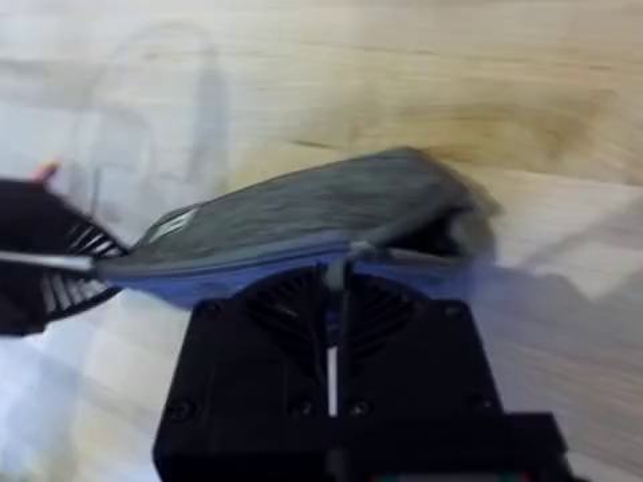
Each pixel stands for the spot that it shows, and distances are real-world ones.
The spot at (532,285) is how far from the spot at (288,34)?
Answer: 9.1 in.
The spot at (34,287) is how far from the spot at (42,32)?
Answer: 13.1 in.
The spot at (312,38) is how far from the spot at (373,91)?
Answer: 2.5 in.
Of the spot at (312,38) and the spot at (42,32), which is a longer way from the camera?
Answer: The spot at (42,32).
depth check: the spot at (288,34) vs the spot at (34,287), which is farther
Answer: The spot at (288,34).
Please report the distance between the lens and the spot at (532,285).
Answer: 10.3 in.
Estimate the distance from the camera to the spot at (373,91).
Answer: 12.1 in.
